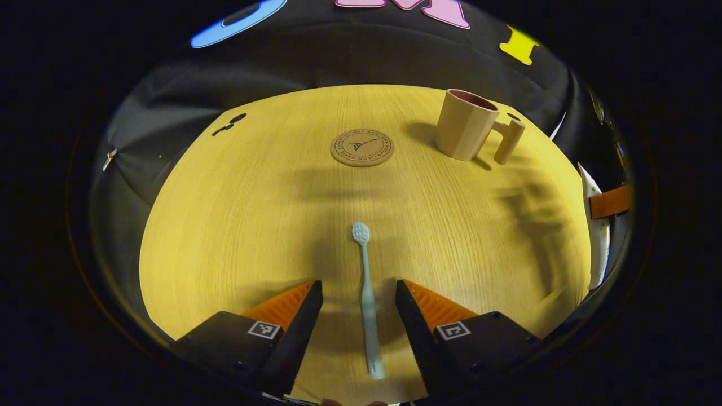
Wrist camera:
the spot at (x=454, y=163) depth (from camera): 0.23 meters
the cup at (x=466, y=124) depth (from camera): 0.17 meters
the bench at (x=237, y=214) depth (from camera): 0.20 meters
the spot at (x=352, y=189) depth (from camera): 0.21 meters
